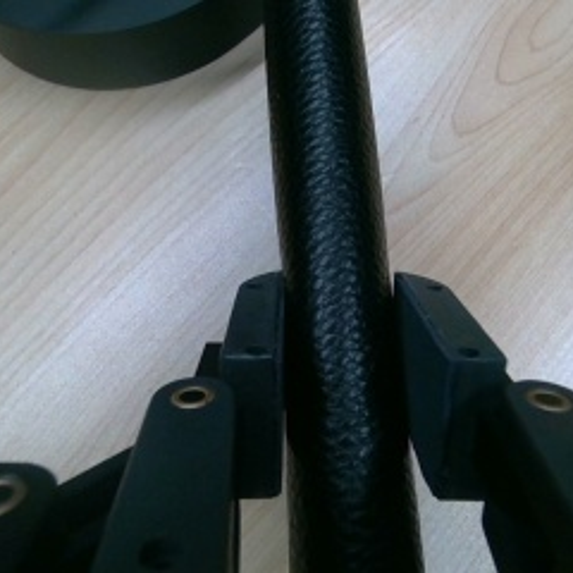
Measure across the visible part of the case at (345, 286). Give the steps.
Real span: about 2.1 cm
Opposite edges: (286, 289), (391, 284)
Span in the image = sqrt((391 - 286)^2 + (289 - 284)^2) = 105 px
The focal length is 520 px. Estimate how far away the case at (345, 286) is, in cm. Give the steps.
Distance = focal length * real span / span in the image = 520 * 2.1 / 105 = 10.4 cm
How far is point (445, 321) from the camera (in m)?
0.09
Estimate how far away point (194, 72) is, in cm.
21.3
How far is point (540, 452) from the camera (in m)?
0.06
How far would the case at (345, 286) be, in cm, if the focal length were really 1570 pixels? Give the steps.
Distance = focal length * real span / span in the image = 1570 * 2.1 / 105 = 31.4 cm
